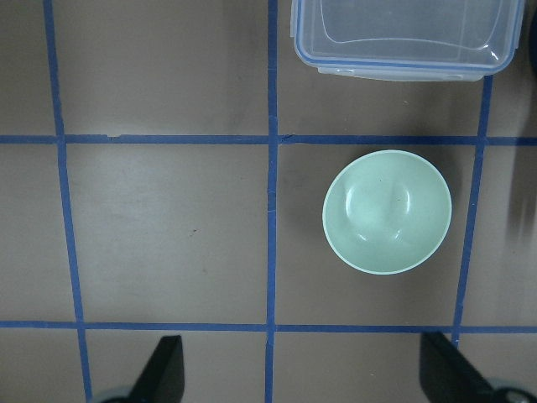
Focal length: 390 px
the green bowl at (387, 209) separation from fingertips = 32.5 cm
